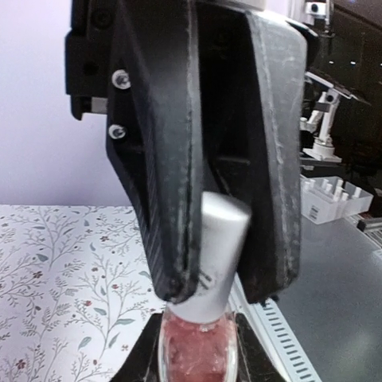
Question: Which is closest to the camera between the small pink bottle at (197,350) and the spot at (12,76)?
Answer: the small pink bottle at (197,350)

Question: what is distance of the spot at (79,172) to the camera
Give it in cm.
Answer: Close to 66.2 cm.

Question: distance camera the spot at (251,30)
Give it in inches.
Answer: I'd say 2.6 in.

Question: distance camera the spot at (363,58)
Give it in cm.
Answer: Approximately 295.4 cm.

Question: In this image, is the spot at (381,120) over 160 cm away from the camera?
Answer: Yes.

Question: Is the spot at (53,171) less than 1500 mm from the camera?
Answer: Yes.

